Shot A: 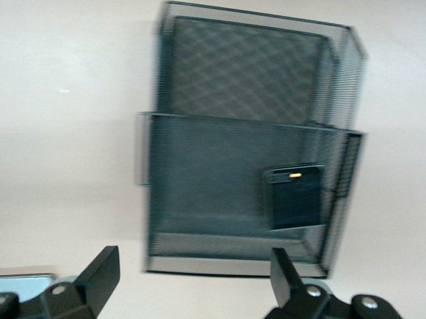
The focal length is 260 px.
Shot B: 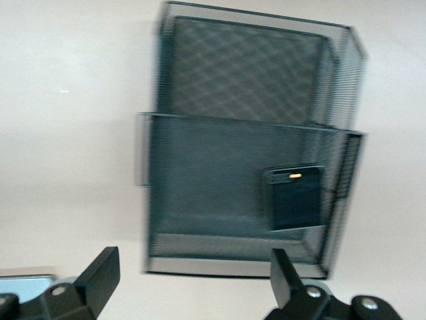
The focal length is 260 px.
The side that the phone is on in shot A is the right.
